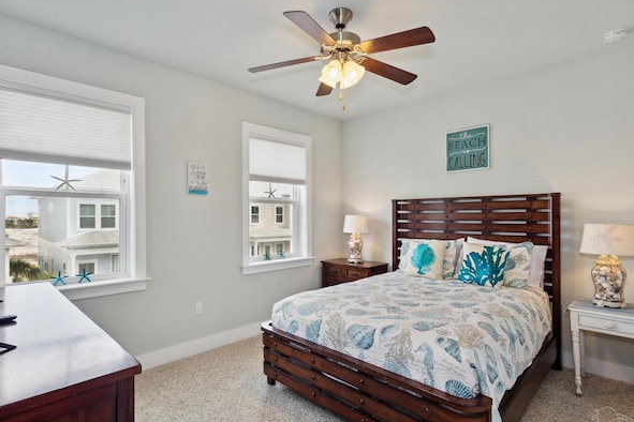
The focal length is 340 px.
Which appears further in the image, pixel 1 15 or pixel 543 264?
pixel 543 264

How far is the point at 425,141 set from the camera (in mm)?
4024

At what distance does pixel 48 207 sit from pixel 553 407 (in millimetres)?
3911

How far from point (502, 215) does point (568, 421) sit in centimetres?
175

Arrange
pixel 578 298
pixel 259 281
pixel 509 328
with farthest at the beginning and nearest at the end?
pixel 259 281, pixel 578 298, pixel 509 328

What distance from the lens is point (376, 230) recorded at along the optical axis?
4494 millimetres

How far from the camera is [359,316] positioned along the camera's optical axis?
85.3 inches

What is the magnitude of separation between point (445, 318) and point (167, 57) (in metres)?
2.94

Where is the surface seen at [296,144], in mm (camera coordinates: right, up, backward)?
(-256, 827, -4219)

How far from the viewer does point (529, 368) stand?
2.26m

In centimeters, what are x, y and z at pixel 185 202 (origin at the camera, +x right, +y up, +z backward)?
(-124, 7, -317)

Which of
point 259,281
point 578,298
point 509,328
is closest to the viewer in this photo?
point 509,328

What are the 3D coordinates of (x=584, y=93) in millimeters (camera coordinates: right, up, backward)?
(2303, 1013, -3014)

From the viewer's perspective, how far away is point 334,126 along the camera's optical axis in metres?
4.77

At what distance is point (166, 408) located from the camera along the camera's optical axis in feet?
7.60

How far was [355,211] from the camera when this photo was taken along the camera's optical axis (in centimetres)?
471

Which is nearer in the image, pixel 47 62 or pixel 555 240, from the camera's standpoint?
pixel 47 62

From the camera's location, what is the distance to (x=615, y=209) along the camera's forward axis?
9.38 feet

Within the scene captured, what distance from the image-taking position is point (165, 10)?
2235 millimetres

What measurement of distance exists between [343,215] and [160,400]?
3138mm

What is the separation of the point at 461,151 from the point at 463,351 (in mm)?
2575

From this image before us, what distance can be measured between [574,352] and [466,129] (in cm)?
226

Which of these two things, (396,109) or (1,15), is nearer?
(1,15)
